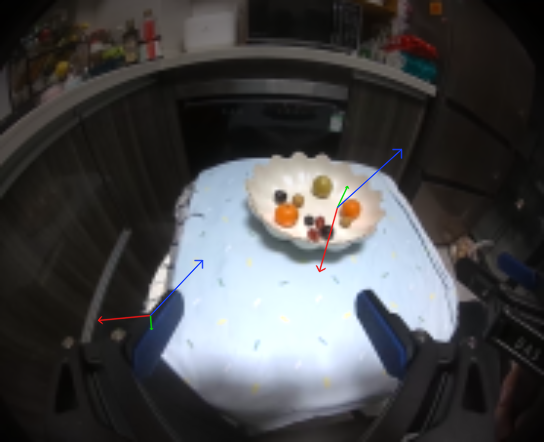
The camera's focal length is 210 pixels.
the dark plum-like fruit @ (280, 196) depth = 43.9 cm
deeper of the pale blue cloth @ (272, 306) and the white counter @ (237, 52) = the white counter
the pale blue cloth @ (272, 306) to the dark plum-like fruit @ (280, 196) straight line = 23.4 cm
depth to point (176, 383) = 20.7 cm
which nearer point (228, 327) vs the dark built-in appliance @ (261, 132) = point (228, 327)
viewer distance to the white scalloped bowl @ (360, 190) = 44.0 cm
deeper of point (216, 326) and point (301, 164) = point (301, 164)
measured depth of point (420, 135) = 60.5 cm
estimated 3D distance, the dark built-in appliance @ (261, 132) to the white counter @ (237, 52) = 30.3 cm
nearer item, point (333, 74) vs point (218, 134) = point (333, 74)
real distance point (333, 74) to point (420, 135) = 42.7 cm
